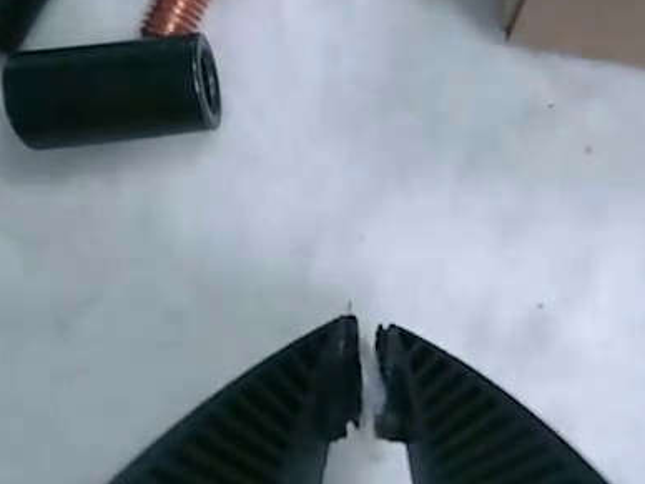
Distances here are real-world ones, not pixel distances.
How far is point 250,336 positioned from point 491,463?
62 millimetres

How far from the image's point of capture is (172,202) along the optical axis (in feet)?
0.497

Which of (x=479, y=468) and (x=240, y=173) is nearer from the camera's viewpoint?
(x=479, y=468)

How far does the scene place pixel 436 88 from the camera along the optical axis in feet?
0.491

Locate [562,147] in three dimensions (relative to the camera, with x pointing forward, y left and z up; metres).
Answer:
(0.146, -0.048, 0.019)

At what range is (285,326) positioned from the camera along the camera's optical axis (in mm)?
147

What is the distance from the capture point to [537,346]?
5.59 inches

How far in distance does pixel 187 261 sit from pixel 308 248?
2.3 centimetres

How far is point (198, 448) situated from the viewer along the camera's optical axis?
0.103 metres

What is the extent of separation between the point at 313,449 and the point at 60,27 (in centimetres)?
9.9

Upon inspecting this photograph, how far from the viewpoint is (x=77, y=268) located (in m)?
0.152

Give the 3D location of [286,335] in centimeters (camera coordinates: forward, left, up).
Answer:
(14.6, 0.7, -1.8)

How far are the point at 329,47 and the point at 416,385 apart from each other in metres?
0.073

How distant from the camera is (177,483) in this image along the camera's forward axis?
9.6 centimetres

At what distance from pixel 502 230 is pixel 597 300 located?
23 millimetres

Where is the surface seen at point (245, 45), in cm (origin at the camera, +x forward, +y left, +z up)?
(15.4, 1.5, 4.0)

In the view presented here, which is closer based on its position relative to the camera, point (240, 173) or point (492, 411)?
point (492, 411)

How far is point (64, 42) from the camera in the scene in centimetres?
15.6

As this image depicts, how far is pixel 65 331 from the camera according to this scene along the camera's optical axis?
0.150 meters

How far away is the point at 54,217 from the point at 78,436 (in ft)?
0.138
